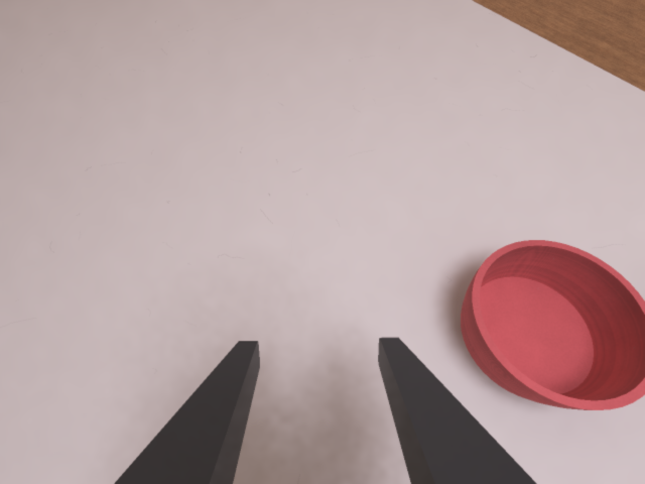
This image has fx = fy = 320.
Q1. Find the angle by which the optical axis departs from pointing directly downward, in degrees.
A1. 30

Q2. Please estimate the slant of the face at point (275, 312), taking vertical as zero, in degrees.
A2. 90

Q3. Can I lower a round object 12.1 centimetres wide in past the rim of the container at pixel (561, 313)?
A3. No.

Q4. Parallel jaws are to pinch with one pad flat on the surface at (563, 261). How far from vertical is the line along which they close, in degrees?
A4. 85

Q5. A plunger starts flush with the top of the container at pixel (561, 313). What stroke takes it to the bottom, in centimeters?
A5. 2.8

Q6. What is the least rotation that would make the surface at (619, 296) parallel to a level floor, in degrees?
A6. 86

